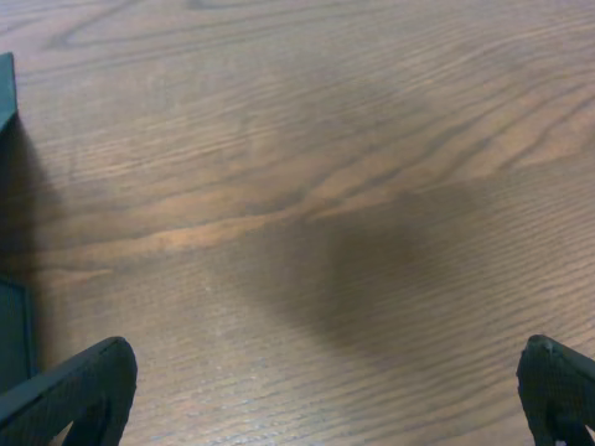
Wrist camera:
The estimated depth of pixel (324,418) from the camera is 228mm.
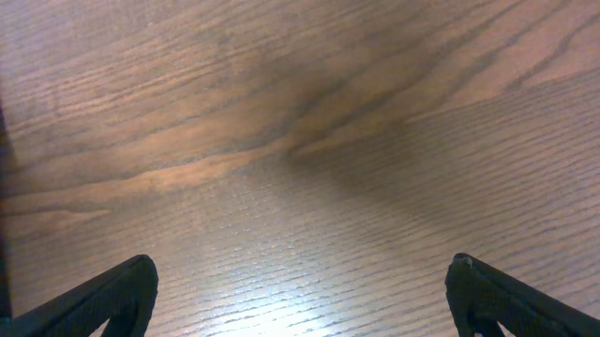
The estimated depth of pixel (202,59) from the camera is 223mm.
